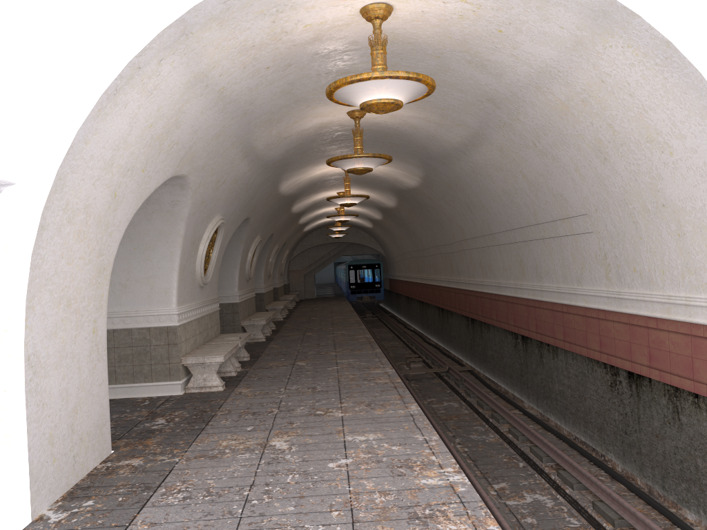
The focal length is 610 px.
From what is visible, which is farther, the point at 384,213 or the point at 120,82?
the point at 384,213

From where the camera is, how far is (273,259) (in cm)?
2276

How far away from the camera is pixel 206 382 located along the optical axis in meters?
8.76

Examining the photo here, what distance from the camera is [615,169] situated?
21.2 feet

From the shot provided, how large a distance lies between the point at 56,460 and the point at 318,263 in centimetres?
3021

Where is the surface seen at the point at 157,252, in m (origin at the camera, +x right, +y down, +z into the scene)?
(-2.73, -0.18, 8.52)

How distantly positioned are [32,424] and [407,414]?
12.5 feet

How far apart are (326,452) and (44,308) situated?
2.67 metres

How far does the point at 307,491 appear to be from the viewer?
15.1 ft

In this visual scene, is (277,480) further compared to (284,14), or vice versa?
(284,14)

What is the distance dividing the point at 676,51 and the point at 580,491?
4.84m

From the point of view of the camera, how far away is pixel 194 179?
25.2 feet

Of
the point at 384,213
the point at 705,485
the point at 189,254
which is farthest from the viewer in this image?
the point at 384,213

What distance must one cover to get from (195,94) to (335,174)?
31.6 ft

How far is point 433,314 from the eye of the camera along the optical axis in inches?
817

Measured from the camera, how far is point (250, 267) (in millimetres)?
16550

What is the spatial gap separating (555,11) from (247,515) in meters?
4.56

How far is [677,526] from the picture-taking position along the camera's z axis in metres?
5.93

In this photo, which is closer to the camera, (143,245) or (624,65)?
(624,65)

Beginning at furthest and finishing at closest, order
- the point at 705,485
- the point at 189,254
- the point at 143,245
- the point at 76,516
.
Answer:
the point at 189,254 > the point at 143,245 > the point at 705,485 > the point at 76,516

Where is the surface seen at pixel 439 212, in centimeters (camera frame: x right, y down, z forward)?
(213, -131, 1515)

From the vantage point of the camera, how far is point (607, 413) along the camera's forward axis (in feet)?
26.1

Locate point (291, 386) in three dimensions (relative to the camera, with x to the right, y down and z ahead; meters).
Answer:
(-0.90, 1.75, 8.78)
